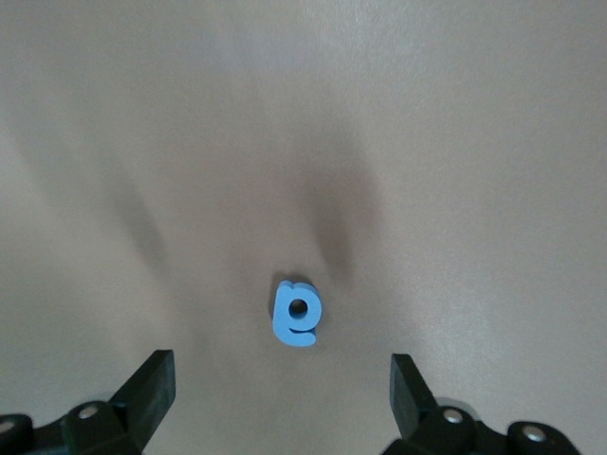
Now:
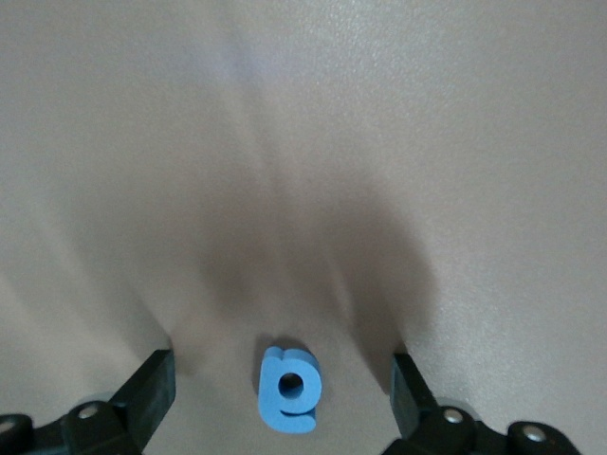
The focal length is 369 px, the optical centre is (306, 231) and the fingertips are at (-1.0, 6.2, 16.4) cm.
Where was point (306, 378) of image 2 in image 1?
[310, 303]
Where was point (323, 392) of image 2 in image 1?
[323, 316]
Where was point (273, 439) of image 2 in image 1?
[283, 351]
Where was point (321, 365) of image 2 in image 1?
[322, 296]
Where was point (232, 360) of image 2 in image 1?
[253, 291]
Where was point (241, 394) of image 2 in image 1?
[259, 317]
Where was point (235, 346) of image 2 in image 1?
[255, 281]
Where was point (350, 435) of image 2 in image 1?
[341, 353]
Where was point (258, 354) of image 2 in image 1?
[274, 286]
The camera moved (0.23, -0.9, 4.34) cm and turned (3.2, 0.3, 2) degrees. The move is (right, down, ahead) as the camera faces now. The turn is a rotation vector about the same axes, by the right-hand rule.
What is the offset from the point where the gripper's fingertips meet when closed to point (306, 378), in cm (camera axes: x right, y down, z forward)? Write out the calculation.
In image 1: (310, 303)
Lens distortion: small
Corrected for the turn = (310, 303) rotated by (-3.2, -0.3, -2) degrees = (311, 324)
Disparity in y = 324 - 378 = -54 px
Pixels from centre = 324 - 231 = 93 px
Depth = (focal length · move down - pixels from centre · move ahead) / disparity = (369 · (-0.9) - 93 · 4.34) / (-54) = (-332.1 - 403.62) / (-54) = -735.72 / (-54) = 13.6 cm
Right of the camera = (x - centre x) · depth / focal length = (306 - 306) · 13.6 / 369 = 0.0 cm
Down from the camera = (y - centre y) · depth / focal length = (378 - 231) · 13.6 / 369 = 5.4 cm
From the fingertips = (right, down, depth) - fingertips = (0.0, 5.4, 13.6) - (-1.0, 6.2, 16.4) = (1.0, -0.8, -2.8) cm
Between the fingers? maybe
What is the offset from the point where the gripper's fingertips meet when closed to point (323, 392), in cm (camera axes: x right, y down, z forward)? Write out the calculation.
In image 1: (323, 316)
Lens distortion: small
Corrected for the turn = (323, 316) rotated by (-3.2, -0.3, -2) degrees = (325, 337)
Disparity in y = 337 - 392 = -55 px
Pixels from centre = 337 - 231 = 106 px
Depth = (focal length · move down - pixels from centre · move ahead) / disparity = (369 · (-0.9) - 106 · 4.34) / (-55) = (-332.1 - 460.04) / (-55) = -792.14 / (-55) = 14.4 cm
Right of the camera = (x - centre x) · depth / focal length = (323 - 306) · 14.4 / 369 = 0.7 cm
Down from the camera = (y - centre y) · depth / focal length = (392 - 231) · 14.4 / 369 = 6.3 cm
From the fingertips = (right, down, depth) - fingertips = (0.7, 6.3, 14.4) - (-1.0, 6.2, 16.4) = (1.7, 0.1, -2.0) cm
Between the fingers? yes
